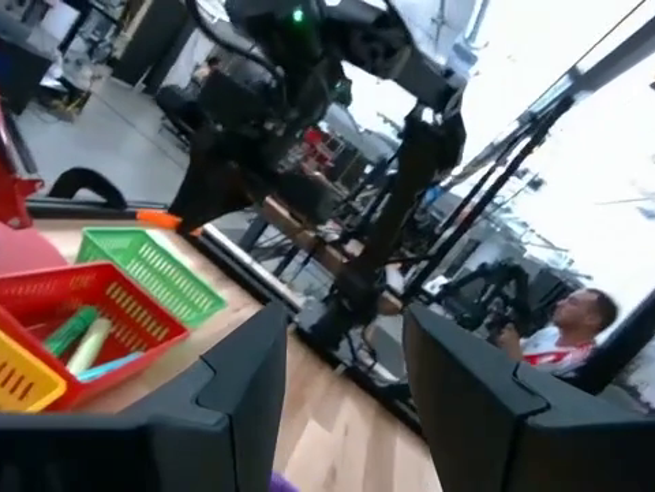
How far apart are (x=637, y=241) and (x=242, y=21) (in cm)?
457.8

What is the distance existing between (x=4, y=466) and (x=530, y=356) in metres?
2.234

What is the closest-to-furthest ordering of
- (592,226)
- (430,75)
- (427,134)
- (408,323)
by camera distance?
(408,323), (430,75), (427,134), (592,226)

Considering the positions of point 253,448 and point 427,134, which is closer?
point 253,448

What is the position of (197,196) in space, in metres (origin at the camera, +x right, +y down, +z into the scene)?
(-0.114, -0.043, 0.382)

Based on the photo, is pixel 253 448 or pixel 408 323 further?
pixel 408 323

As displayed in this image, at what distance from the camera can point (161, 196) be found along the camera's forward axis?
362.0 centimetres

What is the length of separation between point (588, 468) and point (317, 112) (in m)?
0.374

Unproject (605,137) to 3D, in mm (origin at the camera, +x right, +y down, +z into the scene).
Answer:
(2332, -912, 3771)

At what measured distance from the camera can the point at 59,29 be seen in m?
3.486

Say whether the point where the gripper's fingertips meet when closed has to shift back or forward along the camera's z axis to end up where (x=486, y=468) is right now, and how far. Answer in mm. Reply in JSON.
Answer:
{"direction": "back", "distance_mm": 41}

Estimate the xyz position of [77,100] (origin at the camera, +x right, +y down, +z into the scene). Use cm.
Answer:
(-221.7, -128.7, 381.5)

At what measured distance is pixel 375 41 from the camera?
39.1cm

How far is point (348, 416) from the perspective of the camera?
636 mm

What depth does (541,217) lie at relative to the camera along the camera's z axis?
4271 mm

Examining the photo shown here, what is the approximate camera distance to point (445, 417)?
0.082 m

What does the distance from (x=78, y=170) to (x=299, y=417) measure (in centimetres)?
47.0

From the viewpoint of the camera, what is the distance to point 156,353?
0.377m

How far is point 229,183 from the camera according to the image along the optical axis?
14.80 inches

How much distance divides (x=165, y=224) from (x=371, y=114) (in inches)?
173.56

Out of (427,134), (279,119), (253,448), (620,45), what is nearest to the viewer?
(253,448)

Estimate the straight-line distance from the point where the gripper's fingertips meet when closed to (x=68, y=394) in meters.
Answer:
0.262

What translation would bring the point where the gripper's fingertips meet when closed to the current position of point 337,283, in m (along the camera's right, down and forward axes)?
(0.010, 0.045, 0.654)

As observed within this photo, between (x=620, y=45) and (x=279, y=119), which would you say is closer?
(x=279, y=119)

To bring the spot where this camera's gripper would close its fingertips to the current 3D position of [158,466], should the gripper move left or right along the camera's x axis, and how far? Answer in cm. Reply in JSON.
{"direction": "left", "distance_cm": 2.0}

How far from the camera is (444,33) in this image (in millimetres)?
4293
